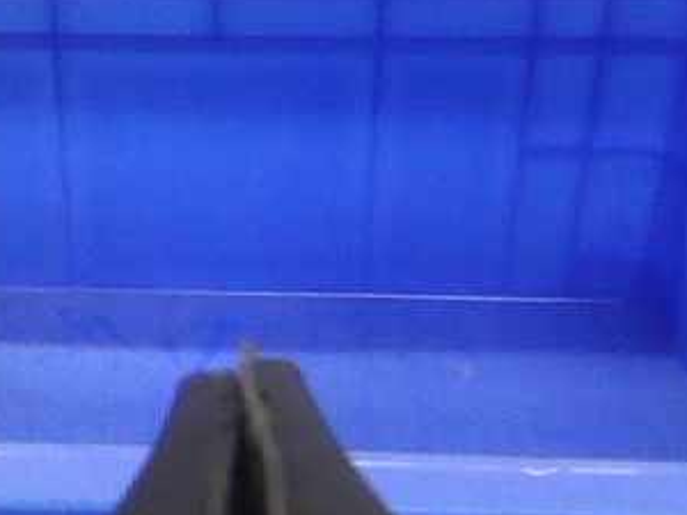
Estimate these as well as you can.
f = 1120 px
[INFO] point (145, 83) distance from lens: 0.479 meters
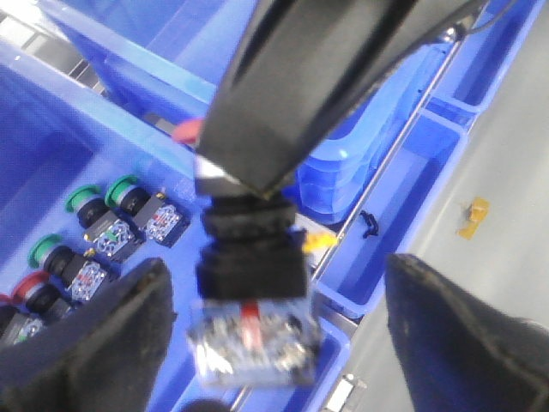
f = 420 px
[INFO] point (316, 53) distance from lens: 0.093 meters
